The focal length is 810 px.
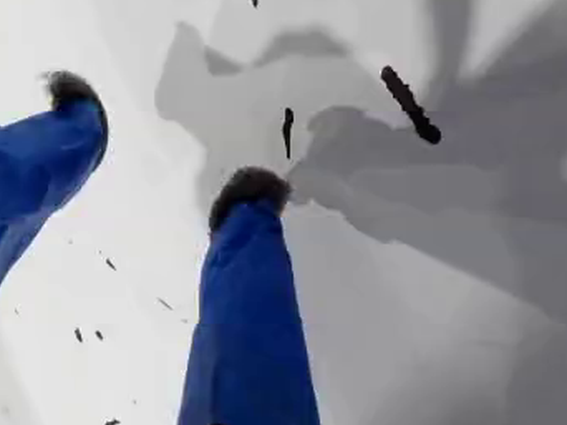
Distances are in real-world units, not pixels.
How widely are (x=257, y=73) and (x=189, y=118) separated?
23 millimetres

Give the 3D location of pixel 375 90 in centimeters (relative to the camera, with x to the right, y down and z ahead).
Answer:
(1.7, -2.2, 15.5)

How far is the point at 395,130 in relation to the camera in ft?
0.507

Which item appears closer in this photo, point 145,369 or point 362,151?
point 362,151

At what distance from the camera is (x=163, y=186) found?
0.648ft

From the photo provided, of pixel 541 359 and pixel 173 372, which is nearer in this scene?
pixel 541 359

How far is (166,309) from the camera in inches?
8.18

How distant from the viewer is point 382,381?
0.569ft

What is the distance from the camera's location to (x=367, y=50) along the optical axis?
0.503 ft

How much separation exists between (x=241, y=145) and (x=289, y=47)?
25 mm

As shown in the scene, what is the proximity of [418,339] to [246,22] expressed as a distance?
0.073 m

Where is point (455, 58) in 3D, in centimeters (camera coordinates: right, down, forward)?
(2.9, -2.6, 14.4)

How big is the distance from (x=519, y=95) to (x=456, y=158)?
0.016 meters

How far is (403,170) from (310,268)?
0.033 metres

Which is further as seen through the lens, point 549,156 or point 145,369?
point 145,369

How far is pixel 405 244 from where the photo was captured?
160mm

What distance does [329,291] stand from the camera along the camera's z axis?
0.575 feet

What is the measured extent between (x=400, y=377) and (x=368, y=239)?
0.099ft

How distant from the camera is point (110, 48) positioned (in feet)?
0.646

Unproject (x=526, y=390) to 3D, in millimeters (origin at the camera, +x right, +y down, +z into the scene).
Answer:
(45, 33, 153)

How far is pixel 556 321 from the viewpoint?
14.6cm
